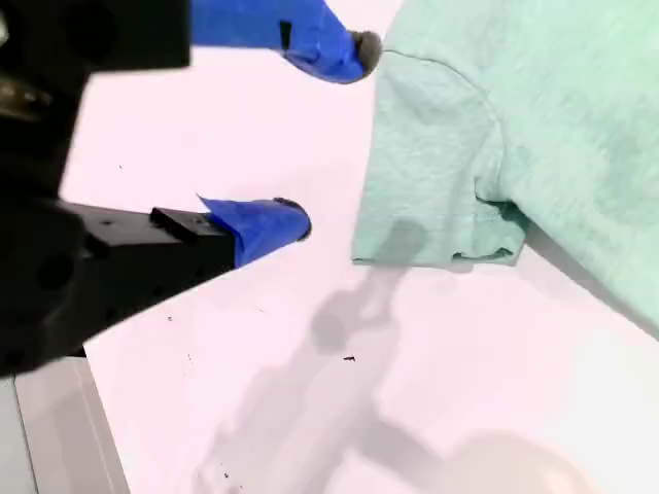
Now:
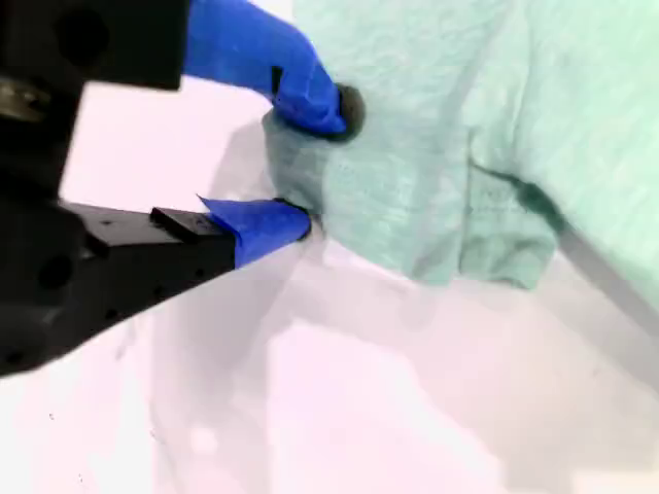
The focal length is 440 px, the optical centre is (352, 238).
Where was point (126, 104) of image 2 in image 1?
[260, 134]
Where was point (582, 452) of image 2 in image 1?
[519, 279]
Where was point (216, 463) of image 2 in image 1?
[285, 352]
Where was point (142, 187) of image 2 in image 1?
[261, 180]
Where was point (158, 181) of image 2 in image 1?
[274, 175]
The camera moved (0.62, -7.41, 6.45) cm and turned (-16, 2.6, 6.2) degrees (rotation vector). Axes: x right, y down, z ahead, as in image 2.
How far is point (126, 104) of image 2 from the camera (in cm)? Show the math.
Match in image 1: (260, 134)
Lens distortion: too large to triangulate
Depth ≈ 15.9 cm
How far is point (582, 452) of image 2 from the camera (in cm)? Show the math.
Match in image 1: (519, 279)
Lens distortion: too large to triangulate
Depth ≈ 8.1 cm
